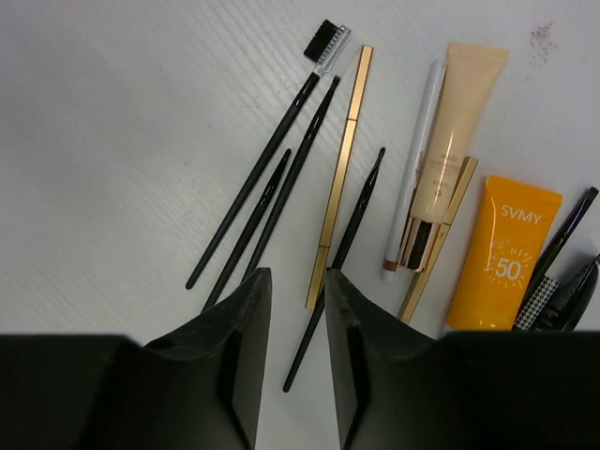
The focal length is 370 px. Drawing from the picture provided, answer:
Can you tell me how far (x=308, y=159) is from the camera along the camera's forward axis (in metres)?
0.211

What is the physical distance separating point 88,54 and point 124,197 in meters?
0.081

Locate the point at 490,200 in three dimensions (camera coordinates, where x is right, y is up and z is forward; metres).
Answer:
(0.107, 0.013, 0.202)

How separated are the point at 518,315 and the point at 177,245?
20.8 cm

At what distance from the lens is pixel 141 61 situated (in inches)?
8.05

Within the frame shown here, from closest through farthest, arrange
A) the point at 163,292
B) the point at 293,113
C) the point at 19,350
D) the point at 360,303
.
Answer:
the point at 19,350, the point at 360,303, the point at 293,113, the point at 163,292

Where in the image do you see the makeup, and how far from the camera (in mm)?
(459,122), 192 mm

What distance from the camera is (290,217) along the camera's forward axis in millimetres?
217

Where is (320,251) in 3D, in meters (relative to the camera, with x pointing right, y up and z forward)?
(0.014, -0.016, 0.217)

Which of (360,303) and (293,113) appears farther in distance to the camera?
(293,113)

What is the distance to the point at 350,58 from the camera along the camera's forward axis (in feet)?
0.660

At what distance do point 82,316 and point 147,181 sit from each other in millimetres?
97

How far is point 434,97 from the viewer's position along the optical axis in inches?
7.83

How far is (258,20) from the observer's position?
199 millimetres

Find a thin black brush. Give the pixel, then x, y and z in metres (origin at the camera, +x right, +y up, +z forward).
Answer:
[341, 248], at (0.026, -0.015, 0.217)

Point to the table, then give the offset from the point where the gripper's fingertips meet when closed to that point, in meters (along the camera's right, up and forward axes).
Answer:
(112, 141), offset (-0.106, 0.068, 0.063)

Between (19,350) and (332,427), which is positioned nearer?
(19,350)

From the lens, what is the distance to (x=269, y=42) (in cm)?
20.1

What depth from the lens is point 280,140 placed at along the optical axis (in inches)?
8.19

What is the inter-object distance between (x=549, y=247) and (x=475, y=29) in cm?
13.0
